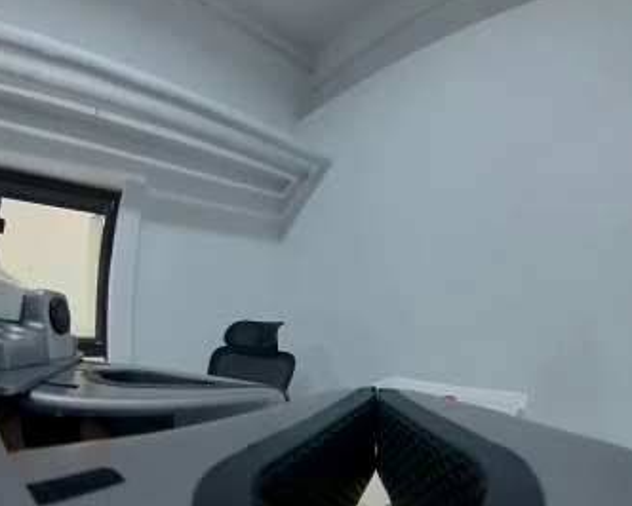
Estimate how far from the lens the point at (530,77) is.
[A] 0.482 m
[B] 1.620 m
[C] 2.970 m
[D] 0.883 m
[D] 0.883 m

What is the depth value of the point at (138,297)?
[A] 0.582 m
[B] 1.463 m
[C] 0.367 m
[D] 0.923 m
[B] 1.463 m

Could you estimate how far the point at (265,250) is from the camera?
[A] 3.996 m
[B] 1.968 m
[B] 1.968 m

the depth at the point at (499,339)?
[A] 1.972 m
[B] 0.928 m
[B] 0.928 m

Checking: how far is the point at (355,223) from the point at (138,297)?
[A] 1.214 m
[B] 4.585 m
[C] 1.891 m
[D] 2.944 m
[A] 1.214 m

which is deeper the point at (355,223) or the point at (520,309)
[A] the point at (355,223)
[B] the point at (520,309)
[A] the point at (355,223)

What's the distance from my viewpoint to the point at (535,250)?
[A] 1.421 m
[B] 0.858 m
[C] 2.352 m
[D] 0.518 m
[B] 0.858 m

